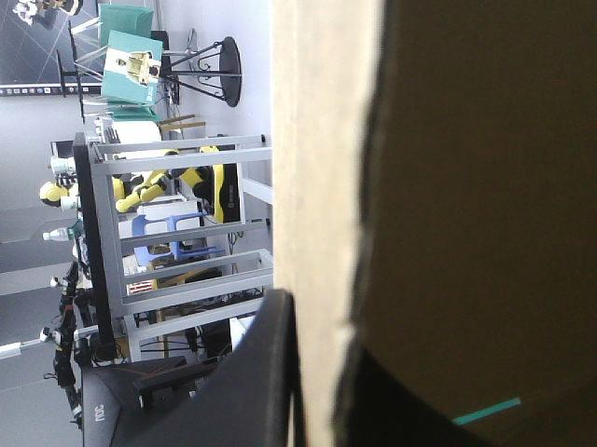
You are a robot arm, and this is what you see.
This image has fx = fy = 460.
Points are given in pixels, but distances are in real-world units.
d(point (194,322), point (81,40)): 12 ft
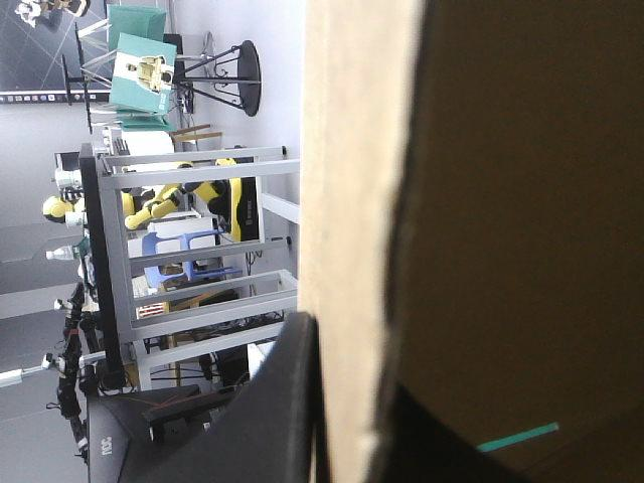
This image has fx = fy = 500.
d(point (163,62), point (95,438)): 12 ft
